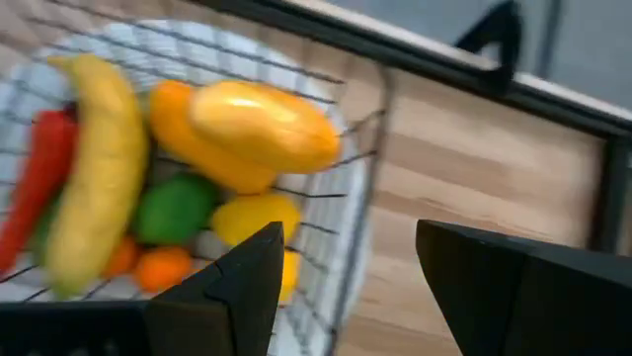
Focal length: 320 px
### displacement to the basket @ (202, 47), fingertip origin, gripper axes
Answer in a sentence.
The gripper-frame move from the fingertips to the basket @ (202, 47) is 4.9 inches to the left, 2.6 inches up and 9.2 inches forward.

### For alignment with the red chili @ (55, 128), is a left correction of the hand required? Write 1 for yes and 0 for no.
1

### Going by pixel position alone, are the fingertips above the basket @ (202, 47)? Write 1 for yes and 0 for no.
0.

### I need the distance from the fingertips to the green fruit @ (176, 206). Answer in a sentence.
Measured at the fingertips, my distance to the green fruit @ (176, 206) is 7.2 inches.

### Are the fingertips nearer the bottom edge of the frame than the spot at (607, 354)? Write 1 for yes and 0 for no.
0.

